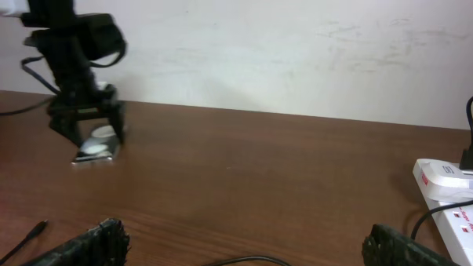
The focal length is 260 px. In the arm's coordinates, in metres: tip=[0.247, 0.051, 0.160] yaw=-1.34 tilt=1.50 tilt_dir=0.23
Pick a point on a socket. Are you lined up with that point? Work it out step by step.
Socket: pixel (471, 224)
Going straight down, the gripper lands: below the picture
Error right in the picture ≈ 0.243 m
Error up in the picture ≈ 0.139 m
Picture right, in the arm's axes = (cos(yaw), sin(yaw)) = (cos(-1.34), sin(-1.34)) = (0.229, -0.973)
Picture up, in the arm's axes = (-sin(yaw), cos(yaw)) = (0.973, 0.229)
Move = error right × picture right + error up × picture up = 0.243 × (0.229, -0.973) + 0.139 × (0.973, 0.229) = (0.191, -0.205) m
New position = tip + move = (0.247, 0.051) + (0.191, -0.205) = (0.438, -0.154) m
Length of the move = √(0.191² + (-0.205)²) = 0.280 m
Lined up (within 0.02 m)? 0.280 ≥ 0.02, so no
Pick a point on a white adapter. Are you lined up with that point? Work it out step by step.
White adapter: pixel (453, 176)
Going straight down, the gripper lands: below the picture
Error right in the picture ≈ 0.243 m
Error up in the picture ≈ 0.182 m
Picture right, in the arm's axes = (cos(yaw), sin(yaw)) = (cos(-1.34), sin(-1.34)) = (0.229, -0.973)
Picture up, in the arm's axes = (-sin(yaw), cos(yaw)) = (0.973, 0.229)
Move = error right × picture right + error up × picture up = 0.243 × (0.229, -0.973) + 0.182 × (0.973, 0.229) = (0.233, -0.195) m
New position = tip + move = (0.247, 0.051) + (0.233, -0.195) = (0.480, -0.144) m
Length of the move = √(0.233² + (-0.195)²) = 0.304 m
Lined up (within 0.02 m)? 0.304 ≥ 0.02, so no
